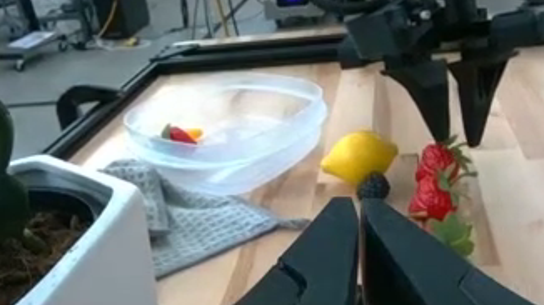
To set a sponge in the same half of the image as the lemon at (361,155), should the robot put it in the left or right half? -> Right
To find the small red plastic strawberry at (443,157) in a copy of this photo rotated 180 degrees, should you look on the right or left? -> Left
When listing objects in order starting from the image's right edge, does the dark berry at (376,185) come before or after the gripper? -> Before
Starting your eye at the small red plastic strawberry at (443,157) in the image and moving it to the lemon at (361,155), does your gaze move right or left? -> Left
